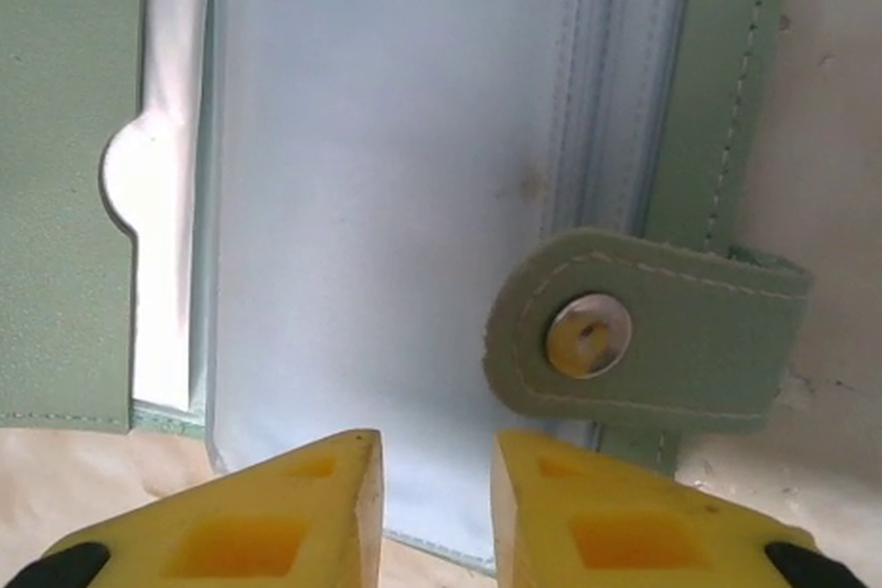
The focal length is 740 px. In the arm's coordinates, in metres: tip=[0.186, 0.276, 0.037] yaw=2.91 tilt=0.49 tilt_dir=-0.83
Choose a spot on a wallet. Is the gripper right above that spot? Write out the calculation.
Wallet: at (302, 166)
Where the gripper would land: (481, 410)
Offset right in the image: about -0.029 m
Offset up in the image: about 0.034 m
Image right, in the arm's axes = (cos(yaw), sin(yaw)) = (cos(2.91), sin(2.91)) = (-0.973, 0.230)
Image up, in the arm's axes = (-sin(yaw), cos(yaw)) = (-0.230, -0.973)
Move = offset right * image right + offset up * image up = -0.029 * (-0.973, 0.230) + 0.034 * (-0.230, -0.973) = (0.020, -0.040) m
New position = tip + move = (0.186, 0.276) + (0.020, -0.040) = (0.206, 0.236) m
Distance to move = sqrt(0.020^2 + (-0.040)^2) = 0.045 m
Lined up (within 0.02 m)? 0.045 >= 0.02, so no
